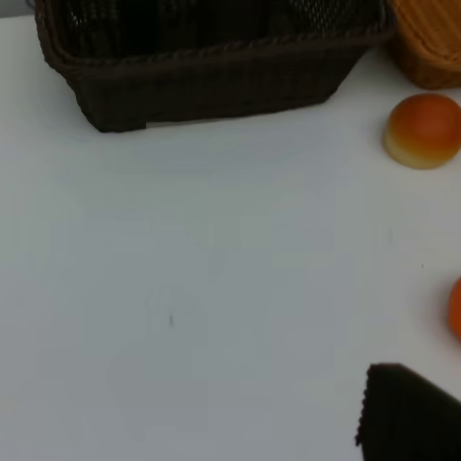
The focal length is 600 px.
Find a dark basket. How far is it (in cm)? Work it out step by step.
Location: (141, 61)
Endpoints: (50, 65), (353, 65)
Apparent size = 353 - 50 = 303 px
Actual size: about 25.5 cm
Depth = focal length * actual size / apparent size = 600 * 25.5 / 303 = 50.5 cm
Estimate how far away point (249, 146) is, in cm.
54.7
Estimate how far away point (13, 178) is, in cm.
52.6
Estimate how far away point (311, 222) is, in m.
0.505
